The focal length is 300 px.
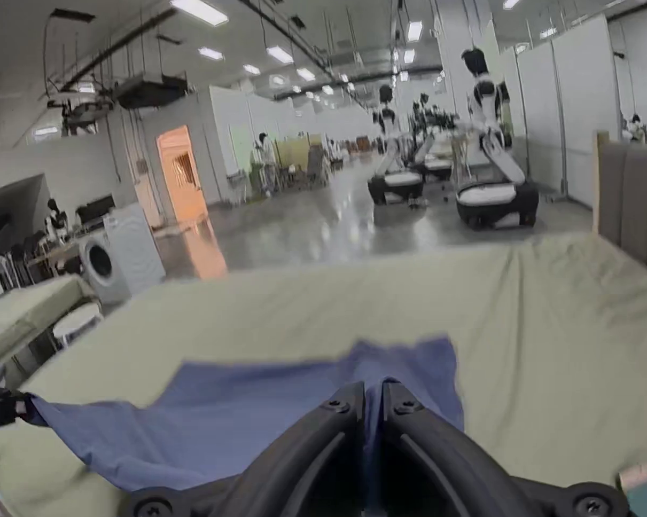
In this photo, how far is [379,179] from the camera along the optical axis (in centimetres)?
383.3

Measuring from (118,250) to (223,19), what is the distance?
3.930 m

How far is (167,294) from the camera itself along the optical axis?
1219 mm

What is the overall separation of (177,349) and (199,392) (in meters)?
0.239

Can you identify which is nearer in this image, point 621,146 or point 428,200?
point 621,146

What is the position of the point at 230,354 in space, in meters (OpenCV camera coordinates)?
(-0.231, 0.230, 0.698)

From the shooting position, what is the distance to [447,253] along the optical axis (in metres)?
0.967

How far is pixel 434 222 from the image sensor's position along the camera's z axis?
2.832 m

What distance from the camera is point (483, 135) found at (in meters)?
2.113

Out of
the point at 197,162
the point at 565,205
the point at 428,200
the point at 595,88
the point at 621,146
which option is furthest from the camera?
the point at 197,162

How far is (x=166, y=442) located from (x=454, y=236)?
95.36 inches

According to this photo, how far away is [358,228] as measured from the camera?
322.1 cm

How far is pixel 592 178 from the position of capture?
1.997 metres

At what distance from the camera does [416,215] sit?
3.222m

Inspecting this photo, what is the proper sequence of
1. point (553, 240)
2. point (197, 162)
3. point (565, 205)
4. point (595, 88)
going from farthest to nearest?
point (197, 162), point (565, 205), point (595, 88), point (553, 240)

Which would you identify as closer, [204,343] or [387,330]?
[387,330]

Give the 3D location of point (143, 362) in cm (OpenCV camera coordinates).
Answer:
(-50.7, 28.2, 73.0)

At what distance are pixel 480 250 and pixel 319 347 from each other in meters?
0.633

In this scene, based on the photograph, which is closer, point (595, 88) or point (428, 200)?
point (595, 88)

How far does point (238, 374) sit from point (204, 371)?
0.334 feet

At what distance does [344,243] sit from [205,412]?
241.8 centimetres

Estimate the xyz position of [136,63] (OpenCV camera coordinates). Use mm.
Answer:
(-5068, -4944, 5976)

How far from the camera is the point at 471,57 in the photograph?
6.361 ft
